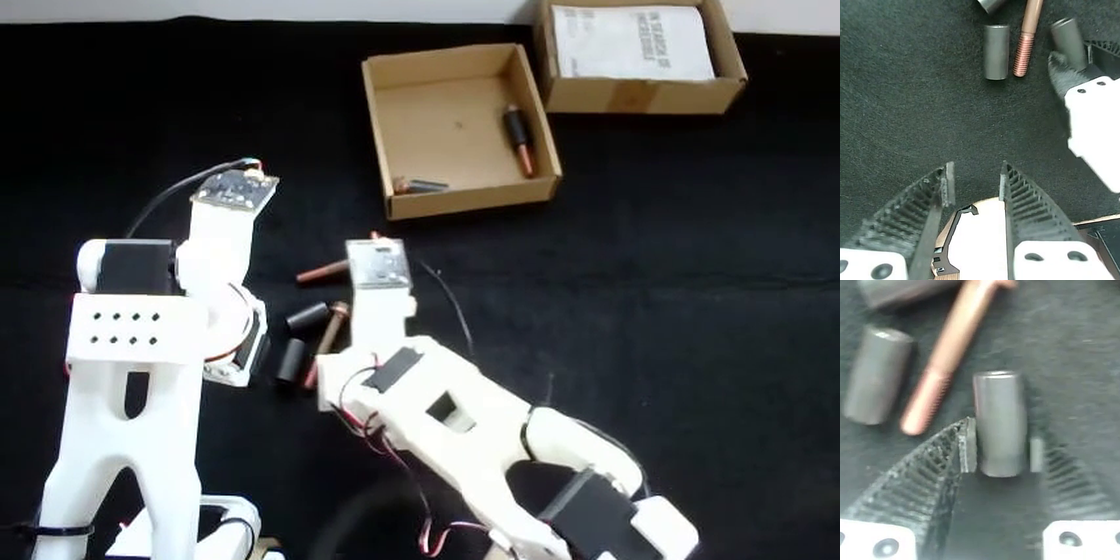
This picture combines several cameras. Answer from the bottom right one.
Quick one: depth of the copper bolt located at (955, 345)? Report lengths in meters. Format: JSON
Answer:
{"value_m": 0.127}
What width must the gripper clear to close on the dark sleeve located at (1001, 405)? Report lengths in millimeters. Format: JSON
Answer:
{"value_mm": 18}
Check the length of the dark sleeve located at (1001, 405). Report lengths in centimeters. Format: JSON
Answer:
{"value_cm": 3.8}
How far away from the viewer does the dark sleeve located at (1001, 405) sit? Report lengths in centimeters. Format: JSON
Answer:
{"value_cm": 11.5}
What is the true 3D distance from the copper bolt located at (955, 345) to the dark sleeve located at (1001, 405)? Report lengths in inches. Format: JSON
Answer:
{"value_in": 1.2}
